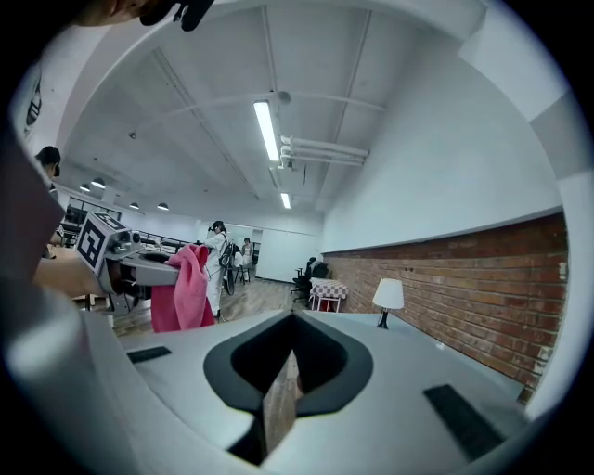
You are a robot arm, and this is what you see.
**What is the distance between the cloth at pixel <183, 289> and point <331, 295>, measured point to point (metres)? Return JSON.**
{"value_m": 2.39}

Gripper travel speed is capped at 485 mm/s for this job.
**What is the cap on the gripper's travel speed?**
485 mm/s

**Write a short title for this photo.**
Robot Workspace Beside a Brick Wall

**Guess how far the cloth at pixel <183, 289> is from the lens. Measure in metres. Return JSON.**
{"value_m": 0.15}

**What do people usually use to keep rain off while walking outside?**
An umbrella

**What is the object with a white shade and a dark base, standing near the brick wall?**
A table lamp

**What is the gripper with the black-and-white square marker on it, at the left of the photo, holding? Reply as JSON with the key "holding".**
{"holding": "pink cloth"}

